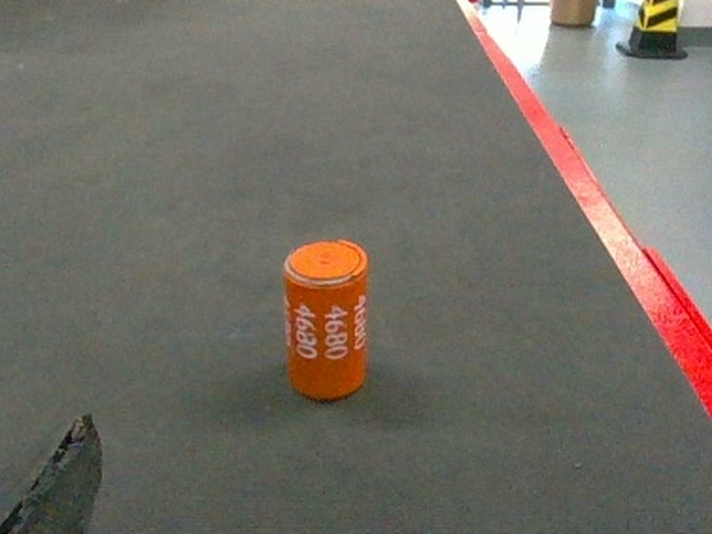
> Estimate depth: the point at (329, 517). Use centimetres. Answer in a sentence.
That's 35.6 cm.
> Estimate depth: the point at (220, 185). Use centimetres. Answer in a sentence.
That's 67.9 cm.
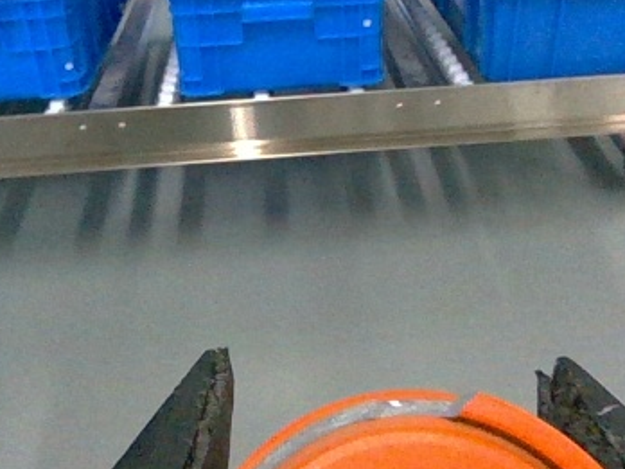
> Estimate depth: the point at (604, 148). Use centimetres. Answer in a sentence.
That's 155.3 cm.
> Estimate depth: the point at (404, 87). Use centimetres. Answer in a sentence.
That's 111.2 cm.
